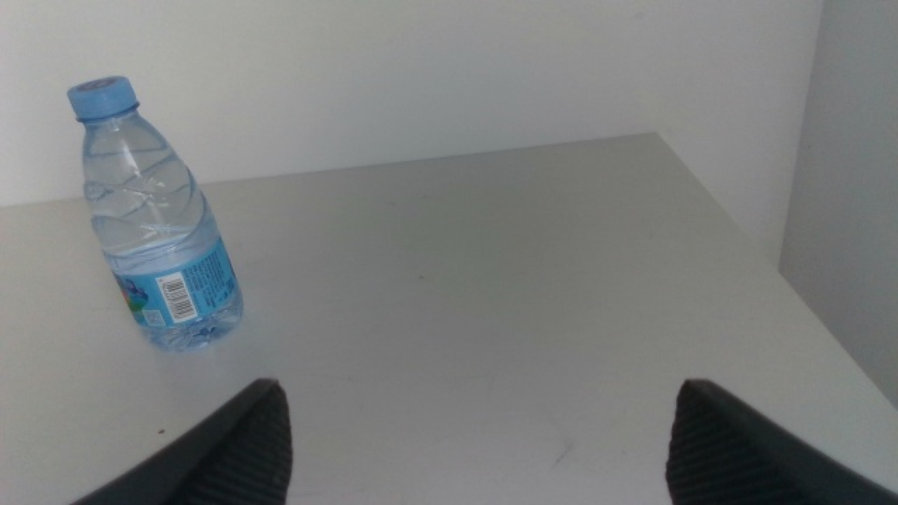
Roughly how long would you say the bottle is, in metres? 0.166 meters
